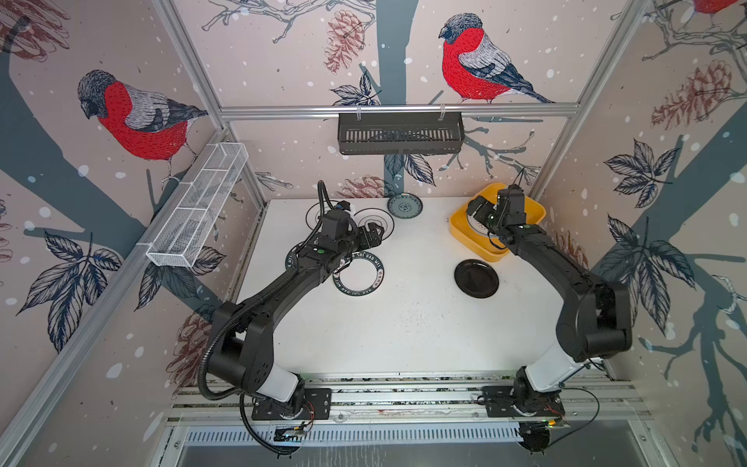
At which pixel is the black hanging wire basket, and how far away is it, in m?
(369, 134), 1.078 m
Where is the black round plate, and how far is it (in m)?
(473, 277), 1.182 m
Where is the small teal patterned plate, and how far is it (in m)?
(402, 205), 1.209 m
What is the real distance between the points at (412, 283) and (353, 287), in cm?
20.1
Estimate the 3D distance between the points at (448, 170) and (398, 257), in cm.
42.3
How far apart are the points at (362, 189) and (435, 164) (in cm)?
32.7
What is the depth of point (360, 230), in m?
0.765
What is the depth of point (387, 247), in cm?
107.7
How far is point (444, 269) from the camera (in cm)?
99.4
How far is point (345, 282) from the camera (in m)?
0.968
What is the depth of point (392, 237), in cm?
109.8
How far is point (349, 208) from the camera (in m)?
0.797
